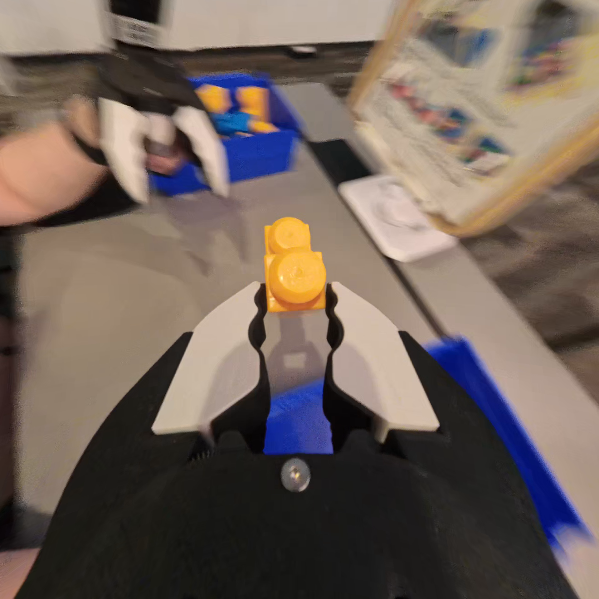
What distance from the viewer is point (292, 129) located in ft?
1.677

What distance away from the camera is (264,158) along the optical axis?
508 millimetres

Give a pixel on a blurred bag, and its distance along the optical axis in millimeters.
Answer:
[470, 113], 316 millimeters

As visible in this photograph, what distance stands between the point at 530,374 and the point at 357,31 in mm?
3647

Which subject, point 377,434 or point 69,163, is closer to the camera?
point 377,434

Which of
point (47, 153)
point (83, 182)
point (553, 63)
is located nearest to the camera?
point (553, 63)

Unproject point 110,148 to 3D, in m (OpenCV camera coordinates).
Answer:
(-0.163, -0.130, 0.217)

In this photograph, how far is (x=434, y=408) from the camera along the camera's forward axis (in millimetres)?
67

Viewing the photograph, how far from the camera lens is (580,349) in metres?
1.294

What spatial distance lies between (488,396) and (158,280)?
0.496 meters

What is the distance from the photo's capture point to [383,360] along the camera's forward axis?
8.2cm

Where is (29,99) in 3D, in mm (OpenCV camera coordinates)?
(-1827, -1358, 1702)

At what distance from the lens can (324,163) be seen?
0.599m

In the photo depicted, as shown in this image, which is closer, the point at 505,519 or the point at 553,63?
the point at 505,519

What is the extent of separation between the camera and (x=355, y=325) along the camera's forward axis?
0.097 meters

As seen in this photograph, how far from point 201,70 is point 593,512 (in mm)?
3118

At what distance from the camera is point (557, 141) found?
0.855 feet

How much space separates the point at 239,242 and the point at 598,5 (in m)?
0.480
